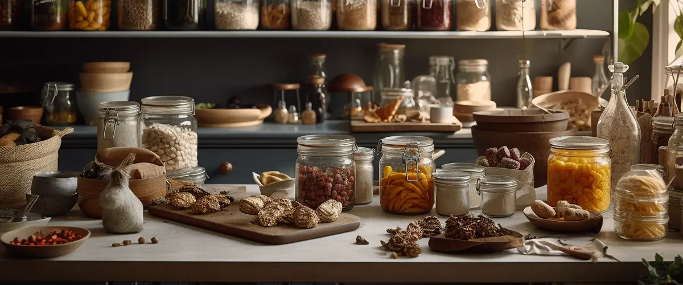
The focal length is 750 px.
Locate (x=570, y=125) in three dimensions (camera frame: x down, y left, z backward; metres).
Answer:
(-0.07, -0.87, -2.86)

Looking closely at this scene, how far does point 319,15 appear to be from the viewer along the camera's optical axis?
3.49 m

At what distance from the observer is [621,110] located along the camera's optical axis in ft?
6.45

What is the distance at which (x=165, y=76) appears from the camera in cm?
389

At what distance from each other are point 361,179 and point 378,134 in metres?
1.31

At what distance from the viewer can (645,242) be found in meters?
1.66

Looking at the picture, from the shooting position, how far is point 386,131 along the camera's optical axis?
3.33 meters

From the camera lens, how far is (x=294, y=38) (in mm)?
3875

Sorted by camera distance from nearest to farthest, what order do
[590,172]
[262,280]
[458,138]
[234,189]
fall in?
[262,280] → [590,172] → [234,189] → [458,138]

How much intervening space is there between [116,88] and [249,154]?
2.48 ft

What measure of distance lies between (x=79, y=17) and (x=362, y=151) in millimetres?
2032

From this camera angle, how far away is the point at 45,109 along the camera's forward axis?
3588 millimetres

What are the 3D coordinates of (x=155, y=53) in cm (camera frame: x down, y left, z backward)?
(-46, 96, -388)

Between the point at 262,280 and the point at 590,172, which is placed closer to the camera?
the point at 262,280

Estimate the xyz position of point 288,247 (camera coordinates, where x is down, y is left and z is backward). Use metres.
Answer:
(0.23, 0.12, -1.65)

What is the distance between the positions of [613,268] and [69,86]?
2.81 m

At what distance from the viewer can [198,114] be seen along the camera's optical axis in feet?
11.4

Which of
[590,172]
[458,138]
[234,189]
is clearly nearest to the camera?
[590,172]

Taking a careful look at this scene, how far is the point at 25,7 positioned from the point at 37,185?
2031 mm

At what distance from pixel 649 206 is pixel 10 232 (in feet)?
4.57

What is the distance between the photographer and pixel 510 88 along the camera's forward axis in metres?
3.90

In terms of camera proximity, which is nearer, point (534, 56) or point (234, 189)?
point (234, 189)

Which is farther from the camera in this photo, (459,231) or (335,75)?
(335,75)
